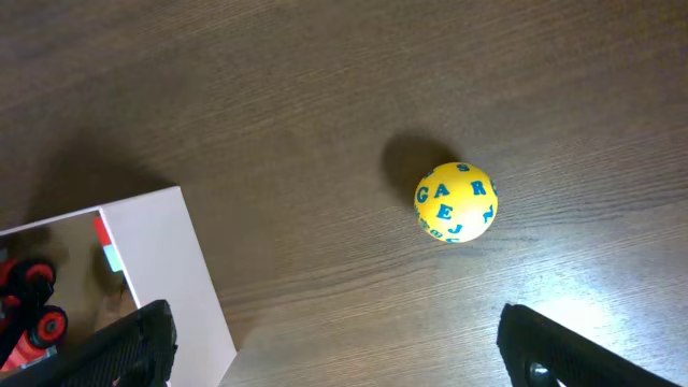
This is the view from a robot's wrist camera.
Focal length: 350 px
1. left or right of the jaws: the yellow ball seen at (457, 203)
Right for the yellow ball seen at (457, 203).
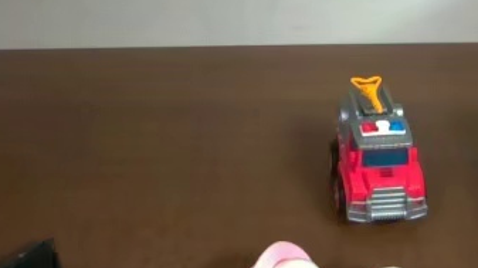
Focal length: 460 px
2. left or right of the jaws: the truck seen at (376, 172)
Right for the truck seen at (376, 172).
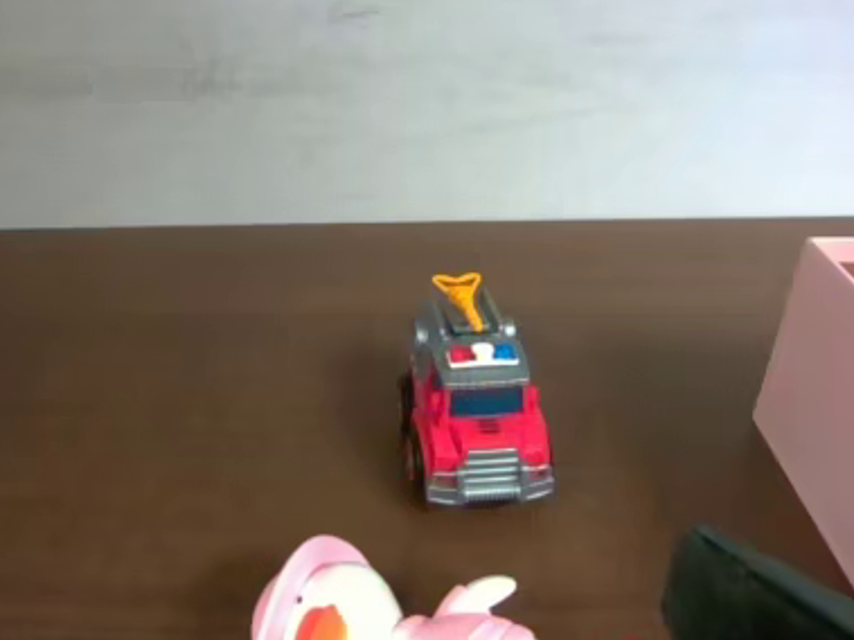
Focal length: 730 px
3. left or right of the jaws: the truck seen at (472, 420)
Right for the truck seen at (472, 420).
